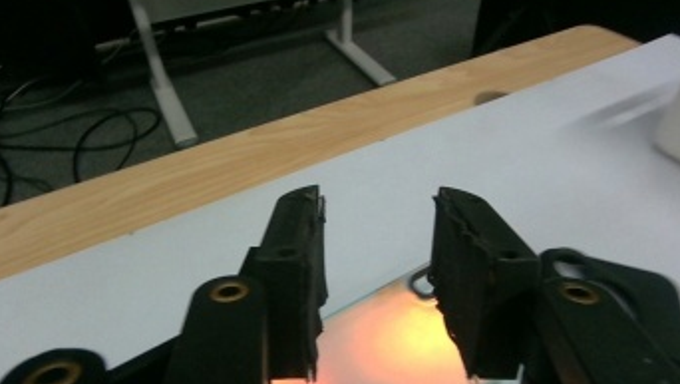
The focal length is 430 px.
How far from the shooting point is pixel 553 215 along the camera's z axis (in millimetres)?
293

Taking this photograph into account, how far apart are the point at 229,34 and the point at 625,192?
6.229 ft

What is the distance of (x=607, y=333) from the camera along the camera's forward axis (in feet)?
0.197

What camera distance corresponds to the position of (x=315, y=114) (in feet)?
1.363

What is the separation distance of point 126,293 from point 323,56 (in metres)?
1.677

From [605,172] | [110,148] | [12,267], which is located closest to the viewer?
[12,267]

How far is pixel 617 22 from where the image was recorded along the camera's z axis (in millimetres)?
1087

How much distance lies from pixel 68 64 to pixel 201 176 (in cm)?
138.0

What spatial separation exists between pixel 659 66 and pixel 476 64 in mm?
182

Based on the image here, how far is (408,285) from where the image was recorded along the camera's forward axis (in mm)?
248

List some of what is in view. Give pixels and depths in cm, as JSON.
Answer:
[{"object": "phone", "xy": [378, 369], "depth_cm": 21.4}]

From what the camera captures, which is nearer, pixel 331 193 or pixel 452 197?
pixel 452 197

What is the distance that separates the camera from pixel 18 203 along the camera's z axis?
325mm

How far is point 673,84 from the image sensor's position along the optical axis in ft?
1.388

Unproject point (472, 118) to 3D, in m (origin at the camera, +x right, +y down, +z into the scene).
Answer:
(0.115, -0.064, 0.378)

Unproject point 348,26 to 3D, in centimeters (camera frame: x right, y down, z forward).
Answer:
(3.5, -65.8, 174.9)

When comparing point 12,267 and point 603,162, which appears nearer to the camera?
point 12,267

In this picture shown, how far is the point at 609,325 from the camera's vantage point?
0.062 meters
